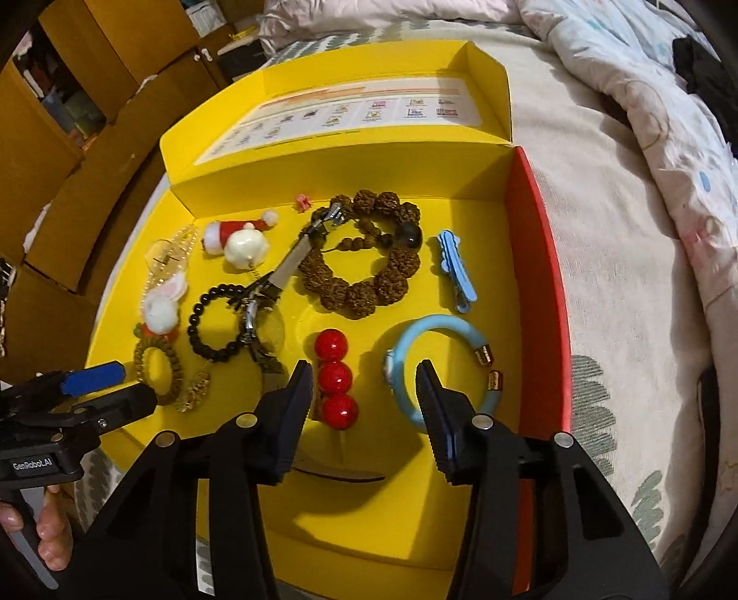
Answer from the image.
distance camera pixel x=383, y=328
I need it in centimetres. Answer: 16.7
Okay, how far behind pixel x=478, y=390 does pixel x=350, y=329 sit, in centimetres? Answer: 3.3
Tell me the distance between the camera and pixel x=407, y=209. I need it in centimetres. Answer: 18.4
Give me the depth of pixel x=543, y=219. I need it in centimetres. Answer: 12.0
Which object has the greater depth, pixel x=392, y=405 or pixel x=345, y=103? Answer: pixel x=345, y=103
need distance pixel x=383, y=328 to pixel x=407, y=209
I need it in centimetres. Answer: 8.0
How much is the distance from pixel x=543, y=219 to pixel x=345, y=103, in centimetres? Answer: 23.0
